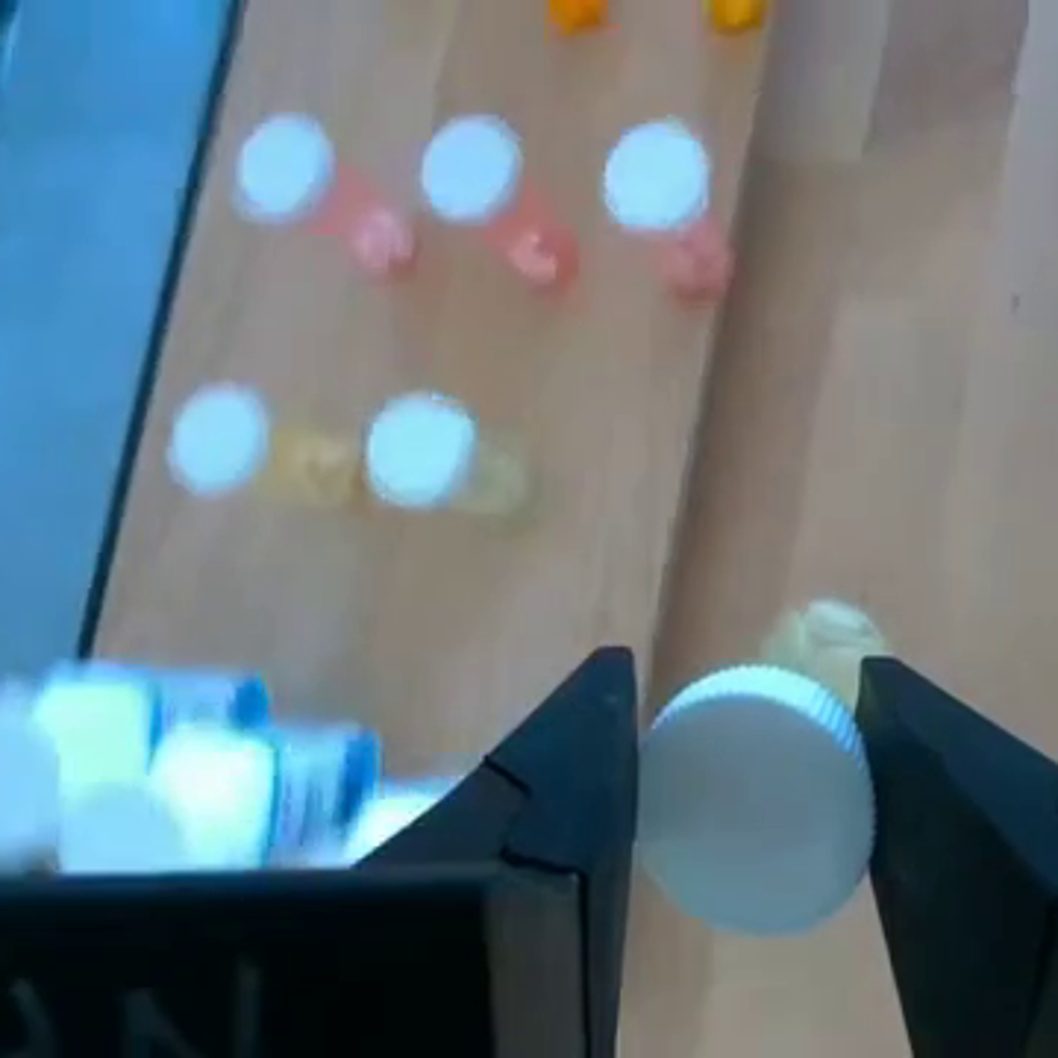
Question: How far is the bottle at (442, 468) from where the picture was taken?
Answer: It's roughly 25.2cm from the lens.

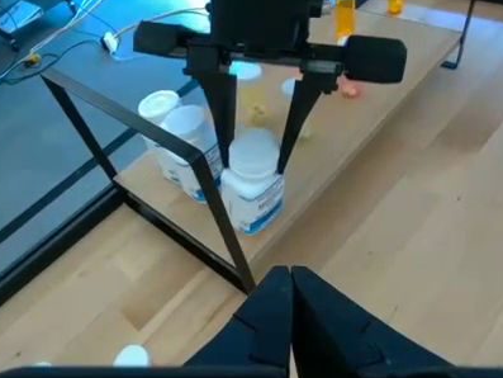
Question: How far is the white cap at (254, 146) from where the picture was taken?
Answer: It's roughly 31.1cm from the lens.

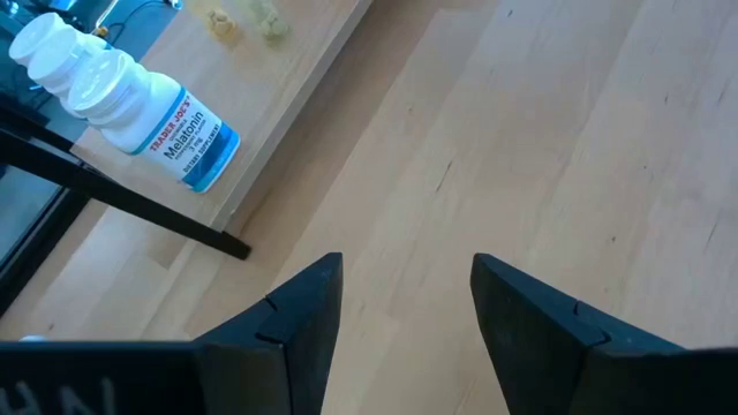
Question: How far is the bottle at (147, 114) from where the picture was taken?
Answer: It's roughly 20.0cm from the lens.

